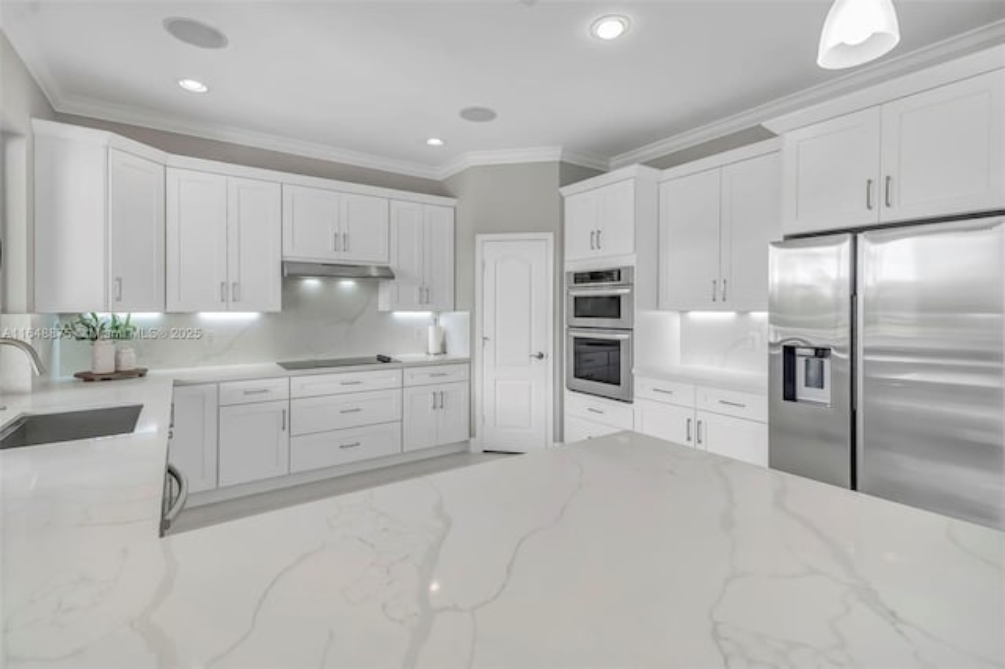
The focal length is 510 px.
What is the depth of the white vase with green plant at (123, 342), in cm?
340.5
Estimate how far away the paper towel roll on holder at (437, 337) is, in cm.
485.2
